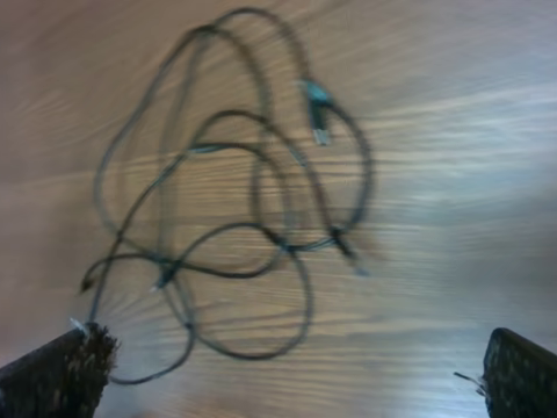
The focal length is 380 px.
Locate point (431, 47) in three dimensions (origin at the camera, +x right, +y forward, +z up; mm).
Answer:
(112, 268, 119)

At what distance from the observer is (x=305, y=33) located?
1.064ft

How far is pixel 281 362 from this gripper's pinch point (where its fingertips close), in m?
0.293

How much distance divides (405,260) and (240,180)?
175 mm

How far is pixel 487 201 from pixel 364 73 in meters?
0.136

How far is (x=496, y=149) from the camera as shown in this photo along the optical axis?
24.9cm

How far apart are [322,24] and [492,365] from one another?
0.982 ft

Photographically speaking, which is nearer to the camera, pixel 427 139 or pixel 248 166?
pixel 427 139

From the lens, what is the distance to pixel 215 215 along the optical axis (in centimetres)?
39.7

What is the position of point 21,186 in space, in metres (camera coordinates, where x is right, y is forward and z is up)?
(-0.407, 0.622, 0.036)

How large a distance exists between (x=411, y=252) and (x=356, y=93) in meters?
0.135

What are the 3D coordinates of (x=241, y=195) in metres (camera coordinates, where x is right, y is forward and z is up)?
(-0.036, 0.376, 0.013)

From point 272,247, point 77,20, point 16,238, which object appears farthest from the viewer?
point 16,238

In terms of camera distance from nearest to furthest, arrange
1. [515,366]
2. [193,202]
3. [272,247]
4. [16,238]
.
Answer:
[515,366], [272,247], [193,202], [16,238]

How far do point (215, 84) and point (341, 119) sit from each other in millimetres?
147

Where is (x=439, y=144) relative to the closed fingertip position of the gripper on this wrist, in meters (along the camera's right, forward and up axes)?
(0.113, 0.175, 0.082)

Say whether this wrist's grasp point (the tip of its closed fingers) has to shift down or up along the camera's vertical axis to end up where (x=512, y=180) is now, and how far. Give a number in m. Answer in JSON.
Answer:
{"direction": "up", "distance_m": 0.054}

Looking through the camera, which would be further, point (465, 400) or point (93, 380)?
point (465, 400)

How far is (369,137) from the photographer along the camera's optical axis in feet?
0.982

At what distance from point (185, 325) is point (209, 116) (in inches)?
9.22

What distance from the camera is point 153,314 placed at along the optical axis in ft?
1.526

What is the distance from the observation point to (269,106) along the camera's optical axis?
35.0 centimetres

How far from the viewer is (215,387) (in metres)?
0.417

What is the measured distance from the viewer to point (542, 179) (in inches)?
9.27

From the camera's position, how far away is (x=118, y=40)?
1.523 feet

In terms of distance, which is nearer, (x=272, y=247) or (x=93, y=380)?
(x=93, y=380)

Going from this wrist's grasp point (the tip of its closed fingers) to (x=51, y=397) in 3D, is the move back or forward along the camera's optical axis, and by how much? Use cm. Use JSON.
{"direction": "back", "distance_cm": 2.0}
